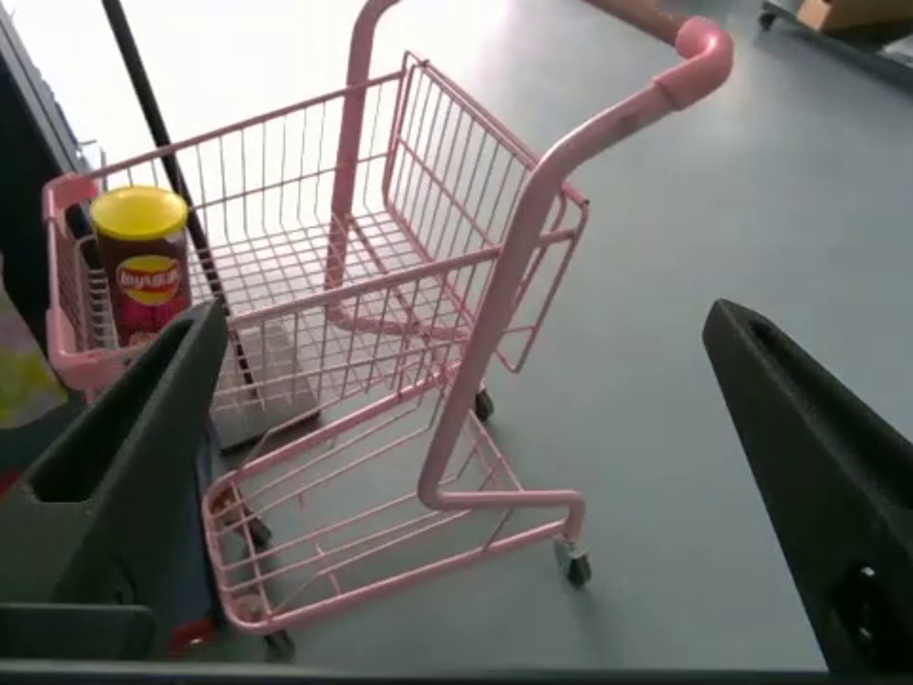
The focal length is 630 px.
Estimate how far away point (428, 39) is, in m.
2.927
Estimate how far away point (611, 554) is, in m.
1.162
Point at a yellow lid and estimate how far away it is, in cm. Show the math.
Location: (139, 212)
Endpoints: (92, 214), (185, 214)
Size in pixels = 185 - 92 = 93 px
Actual size ≈ 6.7 cm
Distance from the camera = focal length · actual size / size in pixels = 630 · 6.7 / 93 = 45.4 cm
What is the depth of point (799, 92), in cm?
239.3
